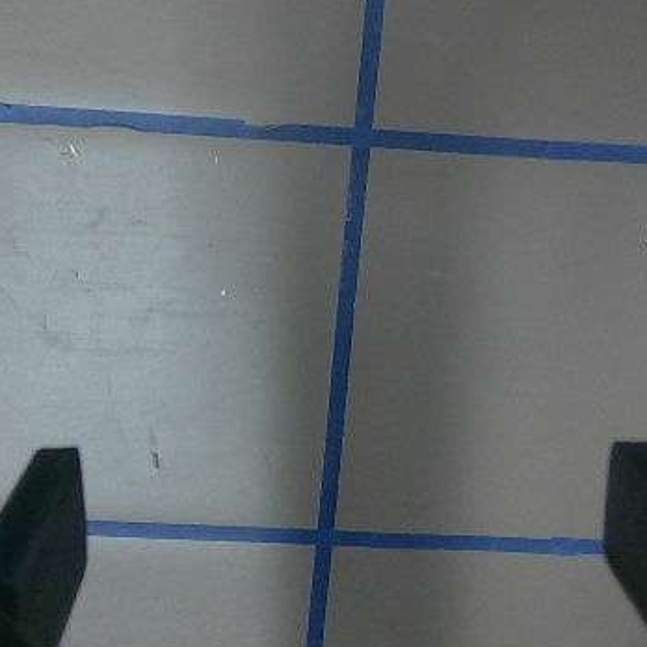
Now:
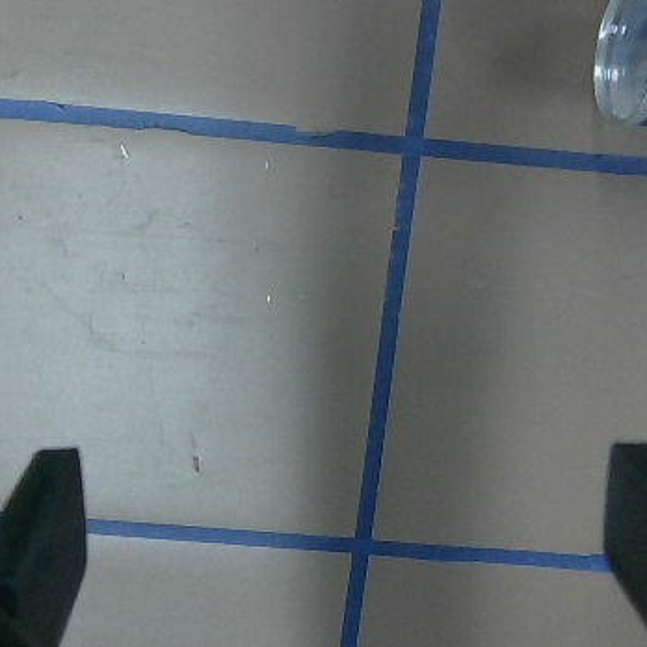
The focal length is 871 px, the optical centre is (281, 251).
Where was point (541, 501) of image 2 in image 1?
[502, 486]
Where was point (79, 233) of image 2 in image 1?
[30, 233]
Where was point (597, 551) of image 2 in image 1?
[559, 535]
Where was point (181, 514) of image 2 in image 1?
[143, 511]
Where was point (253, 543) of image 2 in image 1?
[217, 538]
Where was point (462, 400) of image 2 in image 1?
[419, 389]
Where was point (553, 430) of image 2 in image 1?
[510, 416]
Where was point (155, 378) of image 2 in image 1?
[112, 376]
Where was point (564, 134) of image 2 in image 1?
[511, 122]
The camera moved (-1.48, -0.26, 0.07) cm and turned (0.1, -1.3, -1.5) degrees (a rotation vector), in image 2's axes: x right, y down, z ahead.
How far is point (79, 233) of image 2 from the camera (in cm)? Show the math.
Match in image 1: (30, 233)
Lens distortion: small
Corrected for the turn = (30, 233) rotated by (-0.1, 1.3, 1.5) degrees = (52, 228)
Shift in x = 52 - 79 = -27 px
Pixels from centre = 52 - 281 = -229 px
Depth = (focal length * move right - pixels from centre * move ahead) / shift = (871 * (-1.48) - (-229) * 0.07) / (-27) = (-1289.08 - (-16.03)) / (-27) = -1273.05 / (-27) = 47.1 cm
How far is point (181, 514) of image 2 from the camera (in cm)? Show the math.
Match in image 1: (143, 511)
Lens distortion: small
Corrected for the turn = (143, 511) rotated by (-0.1, 1.3, 1.5) degrees = (156, 508)
Shift in x = 156 - 181 = -25 px
Pixels from centre = 156 - 281 = -125 px
Depth = (focal length * move right - pixels from centre * move ahead) / shift = (871 * (-1.48) - (-125) * 0.07) / (-25) = (-1289.08 - (-8.75)) / (-25) = -1280.33 / (-25) = 51.2 cm
